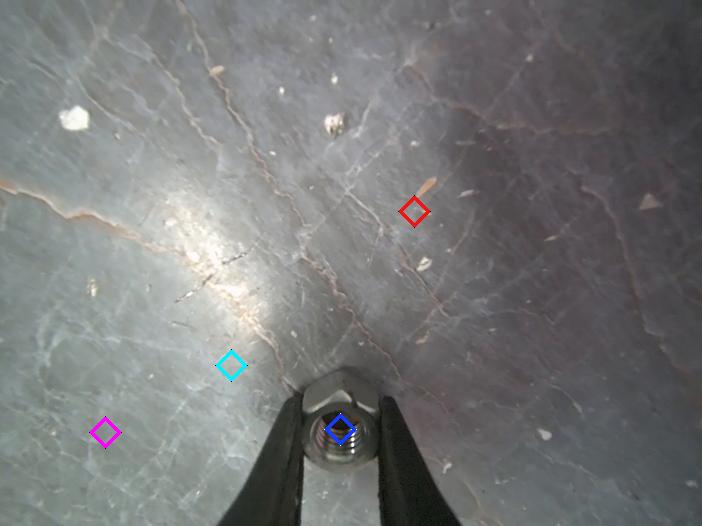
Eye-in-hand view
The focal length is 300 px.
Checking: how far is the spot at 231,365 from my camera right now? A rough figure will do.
around 96 mm
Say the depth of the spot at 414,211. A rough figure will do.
around 87 mm
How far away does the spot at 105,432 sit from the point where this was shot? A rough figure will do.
around 99 mm
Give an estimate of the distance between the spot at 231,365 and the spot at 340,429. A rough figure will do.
around 39 mm
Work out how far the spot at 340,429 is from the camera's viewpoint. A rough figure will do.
around 91 mm
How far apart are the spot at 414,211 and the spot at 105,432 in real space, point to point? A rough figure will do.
around 123 mm
